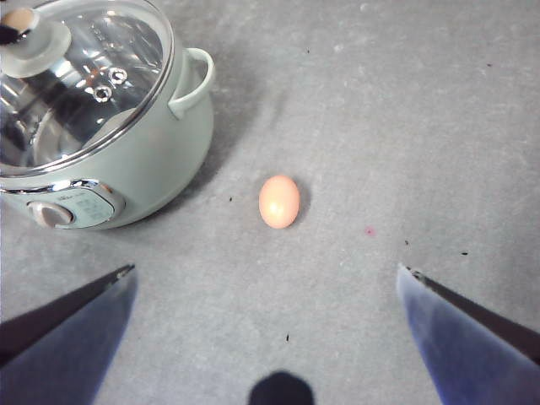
(1) If you crop this photo from the top edge downward, is the lid the last of the two to be cut away, compared with the egg at [280, 194]?
Solution: no
(2) If the items were listed from top to bottom as they appear in the image, would the egg at [280, 194] come after the lid?
Solution: yes
(3) Suppose the robot spins its wrist half a turn around the camera's viewing axis. Would the egg at [280, 194] then appear right or left of the lid?
Solution: left
(4) To grab the lid, should the operator jog the gripper to the left or right, as seen in the camera image?
Solution: left
